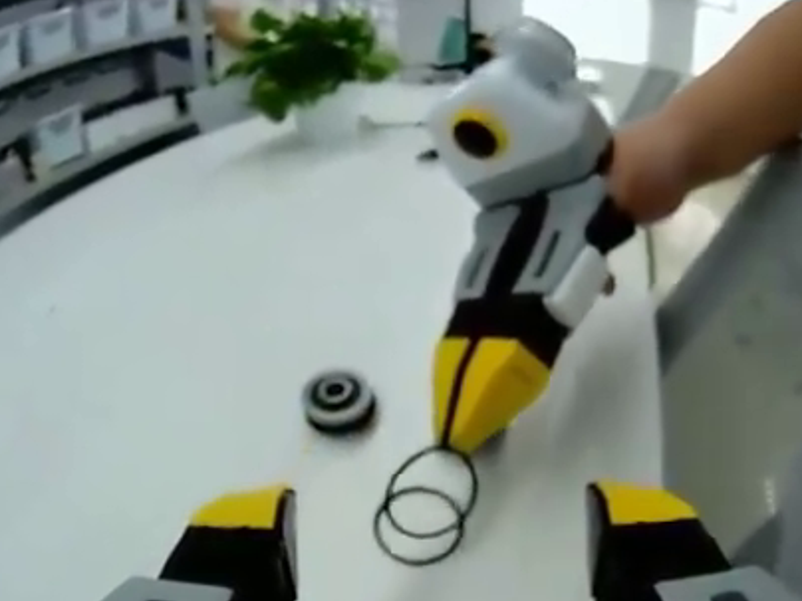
(1) Relative to where the potted plant is in the frame, is the metal wheel up or down?
Solution: down
(2) Is the width of the metal wheel over 0.083 metres? (Y/N)
Solution: N
(3) If a person carried the potted plant to the metal wheel, would they be moving it farther from the camera or closer to the camera?
Solution: closer
